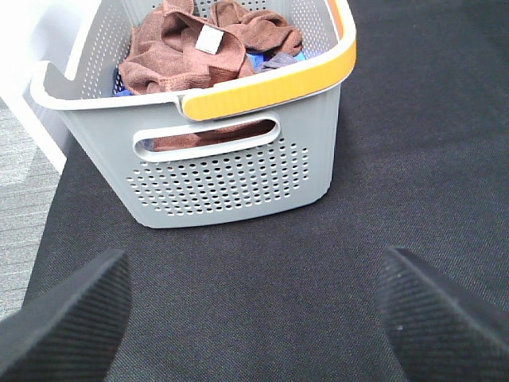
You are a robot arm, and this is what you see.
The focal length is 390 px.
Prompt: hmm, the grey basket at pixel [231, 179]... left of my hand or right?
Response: The grey basket at pixel [231, 179]? left.

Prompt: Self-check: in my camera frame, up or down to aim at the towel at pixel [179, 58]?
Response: Up, in its own frame.

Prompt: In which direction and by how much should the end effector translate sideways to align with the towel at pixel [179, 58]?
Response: 3.4 in to the left to line up with the towel at pixel [179, 58].

